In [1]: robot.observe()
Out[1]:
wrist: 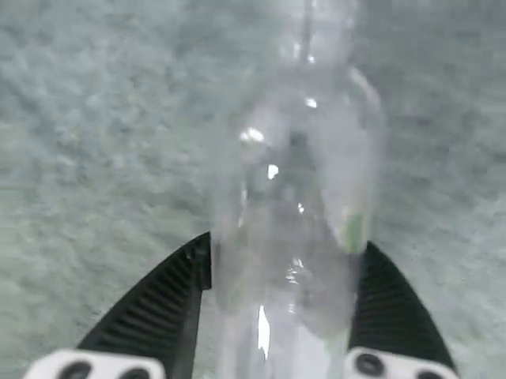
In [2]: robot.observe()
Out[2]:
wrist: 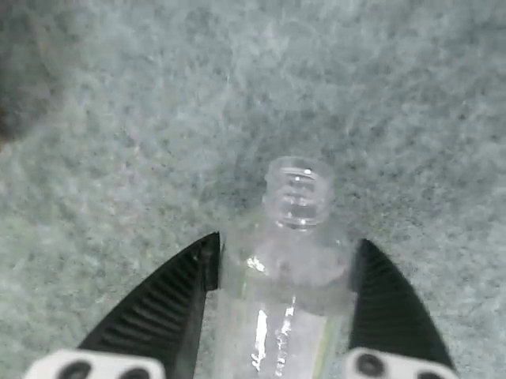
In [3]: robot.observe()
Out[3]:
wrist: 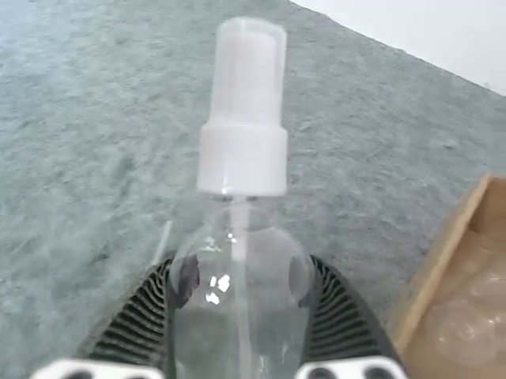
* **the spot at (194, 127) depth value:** 280 millimeters.
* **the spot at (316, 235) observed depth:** 236 millimeters.
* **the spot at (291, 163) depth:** 268 millimeters.
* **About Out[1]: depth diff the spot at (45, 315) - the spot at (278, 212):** 39 millimeters.
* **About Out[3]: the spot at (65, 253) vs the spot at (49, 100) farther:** The spot at (49, 100).
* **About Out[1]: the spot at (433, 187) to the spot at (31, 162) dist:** 133 millimeters.
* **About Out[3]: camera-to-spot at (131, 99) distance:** 292 millimeters.
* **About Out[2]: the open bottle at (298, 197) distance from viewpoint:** 116 millimeters.
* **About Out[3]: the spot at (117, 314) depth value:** 90 millimeters.
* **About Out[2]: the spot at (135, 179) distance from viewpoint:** 126 millimeters.
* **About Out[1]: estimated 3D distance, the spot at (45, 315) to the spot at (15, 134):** 83 millimeters.
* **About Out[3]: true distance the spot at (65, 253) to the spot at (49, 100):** 139 millimeters.
